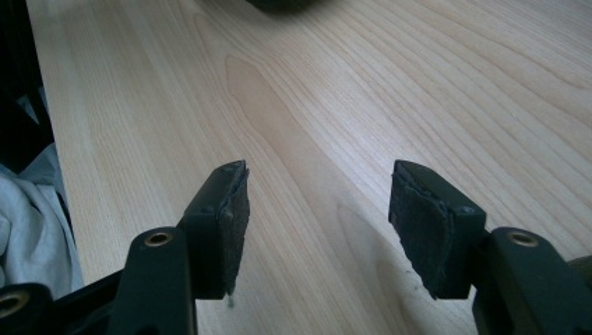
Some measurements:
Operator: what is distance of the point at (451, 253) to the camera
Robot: 2.5in
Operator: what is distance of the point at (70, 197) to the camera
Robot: 7.0in
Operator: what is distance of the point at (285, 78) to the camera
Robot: 7.3in
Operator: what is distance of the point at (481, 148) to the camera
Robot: 5.6in
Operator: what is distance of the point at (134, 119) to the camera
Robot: 7.7in
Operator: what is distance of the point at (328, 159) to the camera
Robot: 6.1in
